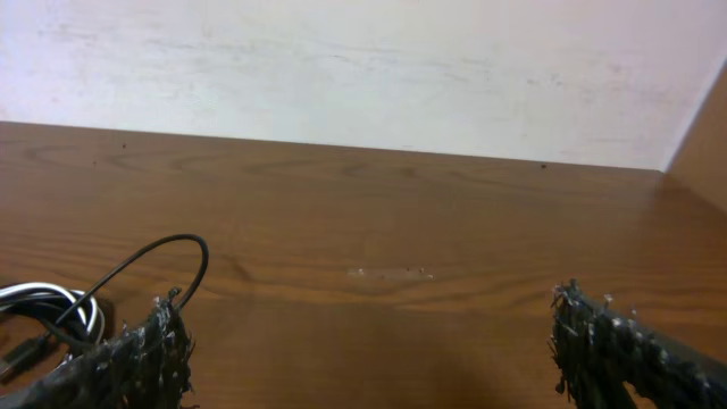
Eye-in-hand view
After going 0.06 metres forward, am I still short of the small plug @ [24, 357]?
yes
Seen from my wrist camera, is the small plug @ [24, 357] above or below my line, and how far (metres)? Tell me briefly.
Approximately 0.126 metres down.
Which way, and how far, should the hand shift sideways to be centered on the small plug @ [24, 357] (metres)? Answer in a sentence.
I'd say 0.227 metres left.
